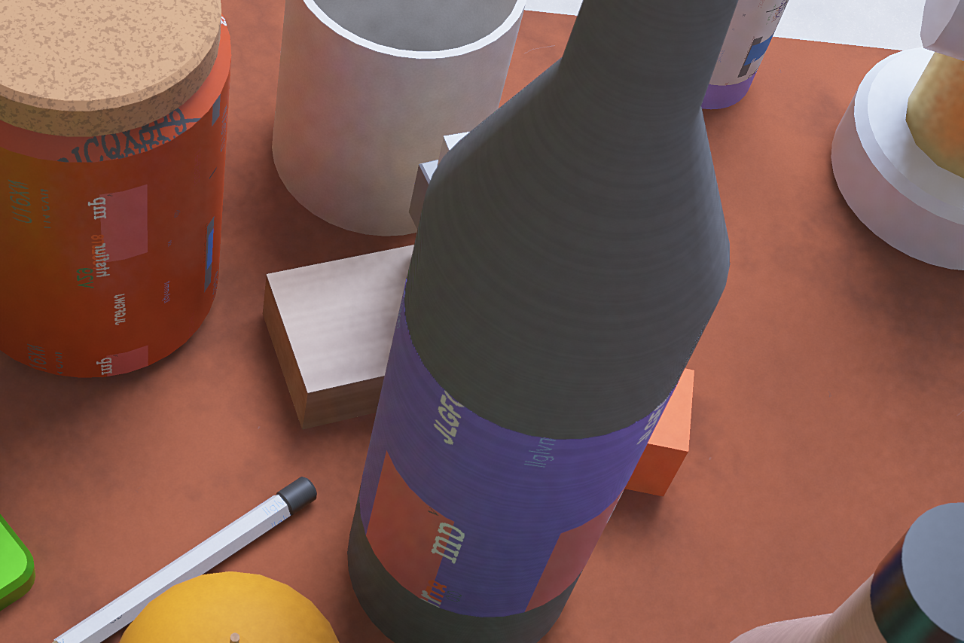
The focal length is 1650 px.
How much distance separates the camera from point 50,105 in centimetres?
45.1

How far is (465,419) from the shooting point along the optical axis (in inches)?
16.29

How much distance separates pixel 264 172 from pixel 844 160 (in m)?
0.23

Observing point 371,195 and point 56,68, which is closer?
point 56,68

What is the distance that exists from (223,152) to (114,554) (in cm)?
13.4

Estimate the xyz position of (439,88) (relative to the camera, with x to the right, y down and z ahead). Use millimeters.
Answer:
(-14, -78, 556)

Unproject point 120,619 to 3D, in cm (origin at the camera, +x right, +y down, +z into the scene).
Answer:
(-11.3, 9.3, 51.4)

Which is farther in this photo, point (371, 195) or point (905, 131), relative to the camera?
point (905, 131)

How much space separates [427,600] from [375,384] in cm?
9.1

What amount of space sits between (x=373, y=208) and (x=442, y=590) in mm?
172

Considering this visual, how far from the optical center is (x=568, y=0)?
1626 millimetres

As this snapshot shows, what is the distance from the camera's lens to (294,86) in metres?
0.58

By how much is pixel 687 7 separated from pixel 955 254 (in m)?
0.36

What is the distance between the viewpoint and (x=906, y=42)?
1.67 m

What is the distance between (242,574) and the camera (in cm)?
48.3

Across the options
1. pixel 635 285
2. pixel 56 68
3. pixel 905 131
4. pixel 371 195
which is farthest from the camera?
pixel 905 131

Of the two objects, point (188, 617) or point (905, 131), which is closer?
point (188, 617)

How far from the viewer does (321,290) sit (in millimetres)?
573

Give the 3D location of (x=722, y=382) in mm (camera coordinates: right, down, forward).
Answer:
(89, 22, 611)

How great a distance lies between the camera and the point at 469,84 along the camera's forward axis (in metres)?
0.56

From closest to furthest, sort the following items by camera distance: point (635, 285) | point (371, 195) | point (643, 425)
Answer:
point (635, 285) < point (643, 425) < point (371, 195)

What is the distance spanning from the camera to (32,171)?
0.47 m

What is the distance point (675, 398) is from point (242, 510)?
151mm
